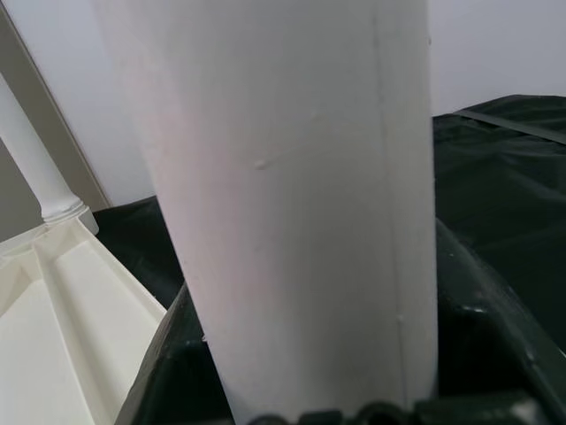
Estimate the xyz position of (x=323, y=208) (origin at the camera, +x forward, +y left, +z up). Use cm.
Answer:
(5.2, -0.5, 0.0)

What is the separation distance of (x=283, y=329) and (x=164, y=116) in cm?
3.6

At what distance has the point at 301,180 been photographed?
5.1 cm

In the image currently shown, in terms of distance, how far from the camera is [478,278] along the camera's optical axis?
0.062 metres

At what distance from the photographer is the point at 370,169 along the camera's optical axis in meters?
0.052

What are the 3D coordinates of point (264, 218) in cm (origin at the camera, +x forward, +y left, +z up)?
(5.3, 0.3, -0.2)

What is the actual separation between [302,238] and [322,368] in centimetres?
2.1

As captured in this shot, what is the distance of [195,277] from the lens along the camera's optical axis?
0.056 meters

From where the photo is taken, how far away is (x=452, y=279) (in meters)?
0.062

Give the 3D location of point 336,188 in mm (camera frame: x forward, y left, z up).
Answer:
(52, -7, 3)

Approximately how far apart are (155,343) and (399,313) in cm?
4.1

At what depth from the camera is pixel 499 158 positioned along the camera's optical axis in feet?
0.914

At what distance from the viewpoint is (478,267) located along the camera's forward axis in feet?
0.210

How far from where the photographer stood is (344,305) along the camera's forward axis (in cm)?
5.5

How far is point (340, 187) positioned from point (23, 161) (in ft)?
1.577

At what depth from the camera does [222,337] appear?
0.182ft

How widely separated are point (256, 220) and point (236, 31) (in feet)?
0.083
